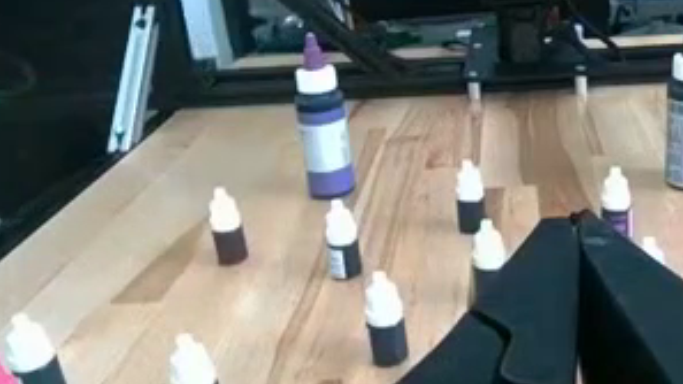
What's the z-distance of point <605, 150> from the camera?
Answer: It's 55.9 cm away.
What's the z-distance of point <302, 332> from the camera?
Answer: It's 41.6 cm away.
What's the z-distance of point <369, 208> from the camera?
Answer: It's 53.0 cm away.
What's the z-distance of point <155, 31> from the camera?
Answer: It's 79.1 cm away.
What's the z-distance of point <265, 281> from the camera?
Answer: It's 46.7 cm away.
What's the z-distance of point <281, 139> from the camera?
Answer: It's 67.8 cm away.
